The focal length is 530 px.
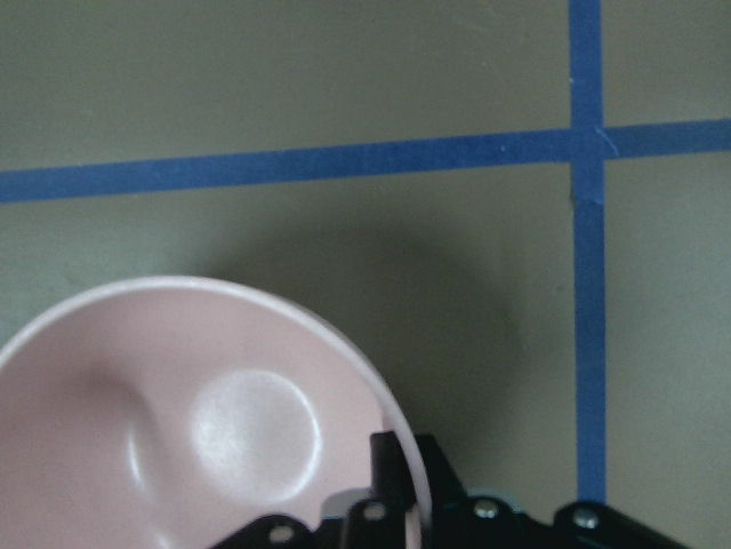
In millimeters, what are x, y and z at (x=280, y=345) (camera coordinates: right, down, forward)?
(-26, 21, 160)

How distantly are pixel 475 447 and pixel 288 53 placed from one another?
14.2 centimetres

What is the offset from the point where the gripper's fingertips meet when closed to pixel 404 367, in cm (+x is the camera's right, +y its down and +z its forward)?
(0.0, -2.7, 1.7)

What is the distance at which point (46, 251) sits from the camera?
17.4cm

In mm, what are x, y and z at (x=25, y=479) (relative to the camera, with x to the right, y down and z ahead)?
(-96, 57, 149)

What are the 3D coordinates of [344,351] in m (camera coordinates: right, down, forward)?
(-0.006, 0.020, 0.138)

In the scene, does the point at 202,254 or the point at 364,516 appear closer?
the point at 364,516

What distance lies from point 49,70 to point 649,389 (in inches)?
8.64

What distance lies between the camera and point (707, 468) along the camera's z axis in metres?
0.180

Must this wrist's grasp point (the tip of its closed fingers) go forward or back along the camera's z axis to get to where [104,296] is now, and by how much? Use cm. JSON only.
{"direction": "back", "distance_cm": 2.2}

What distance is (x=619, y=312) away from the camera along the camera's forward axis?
173 mm

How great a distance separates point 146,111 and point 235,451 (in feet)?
0.372

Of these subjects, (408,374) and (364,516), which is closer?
(364,516)

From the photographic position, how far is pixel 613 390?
6.96 inches

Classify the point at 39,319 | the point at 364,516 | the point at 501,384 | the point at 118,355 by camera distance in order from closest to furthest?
1. the point at 364,516
2. the point at 39,319
3. the point at 118,355
4. the point at 501,384

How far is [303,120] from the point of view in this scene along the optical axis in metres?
0.167

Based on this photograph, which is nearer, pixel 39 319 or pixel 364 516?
pixel 364 516

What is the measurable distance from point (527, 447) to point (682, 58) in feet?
0.436

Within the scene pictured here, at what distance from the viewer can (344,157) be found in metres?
0.168

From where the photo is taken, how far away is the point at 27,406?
0.479 ft

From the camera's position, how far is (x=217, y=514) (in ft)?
0.581

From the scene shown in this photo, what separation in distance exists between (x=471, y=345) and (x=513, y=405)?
0.025 meters

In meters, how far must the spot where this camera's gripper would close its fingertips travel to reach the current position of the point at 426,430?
0.022

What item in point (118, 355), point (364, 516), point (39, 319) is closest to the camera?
point (364, 516)

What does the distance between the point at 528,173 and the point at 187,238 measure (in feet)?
0.365

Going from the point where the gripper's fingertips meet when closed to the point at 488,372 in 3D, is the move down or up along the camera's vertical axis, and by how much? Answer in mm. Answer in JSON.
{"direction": "up", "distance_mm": 26}

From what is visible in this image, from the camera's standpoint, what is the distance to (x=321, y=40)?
0.535 ft
